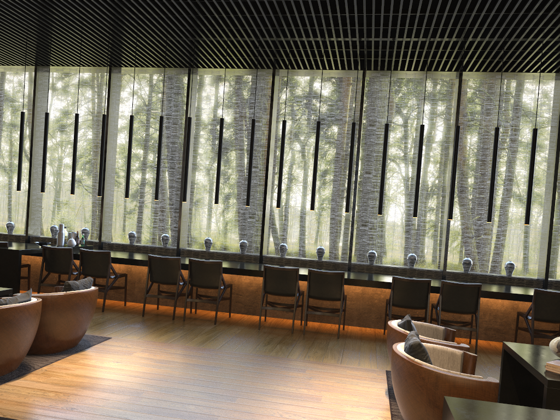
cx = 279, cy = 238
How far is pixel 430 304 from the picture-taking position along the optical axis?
21.6 ft

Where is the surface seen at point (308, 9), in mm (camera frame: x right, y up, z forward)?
(367, 2983, 6304)

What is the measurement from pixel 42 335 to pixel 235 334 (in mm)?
2151

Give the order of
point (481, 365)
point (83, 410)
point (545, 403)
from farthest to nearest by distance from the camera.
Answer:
point (481, 365) > point (83, 410) > point (545, 403)

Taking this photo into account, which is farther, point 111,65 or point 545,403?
point 111,65

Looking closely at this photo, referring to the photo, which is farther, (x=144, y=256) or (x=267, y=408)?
(x=144, y=256)

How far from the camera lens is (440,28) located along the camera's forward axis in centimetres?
603

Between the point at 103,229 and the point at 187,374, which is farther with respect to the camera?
the point at 103,229

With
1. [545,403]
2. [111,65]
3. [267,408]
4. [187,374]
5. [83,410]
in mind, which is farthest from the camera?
[111,65]

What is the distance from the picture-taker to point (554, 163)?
7385 mm

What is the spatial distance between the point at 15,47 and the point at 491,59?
761cm

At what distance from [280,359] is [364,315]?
2196 mm

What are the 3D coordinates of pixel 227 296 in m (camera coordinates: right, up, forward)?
(-0.77, -0.84, 7.11)

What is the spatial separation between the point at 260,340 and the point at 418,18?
460 centimetres

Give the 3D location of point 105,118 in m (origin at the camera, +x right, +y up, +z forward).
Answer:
(-2.68, 1.85, 7.43)

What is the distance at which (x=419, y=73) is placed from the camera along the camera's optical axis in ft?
25.6

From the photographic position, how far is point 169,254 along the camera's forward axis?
8.60m

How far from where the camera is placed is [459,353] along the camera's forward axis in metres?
3.42

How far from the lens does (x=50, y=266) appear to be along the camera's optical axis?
680 cm

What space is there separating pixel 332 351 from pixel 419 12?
4028mm

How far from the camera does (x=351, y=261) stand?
26.1ft

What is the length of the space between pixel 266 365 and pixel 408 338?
1778 mm

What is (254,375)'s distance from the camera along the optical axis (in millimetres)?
4305
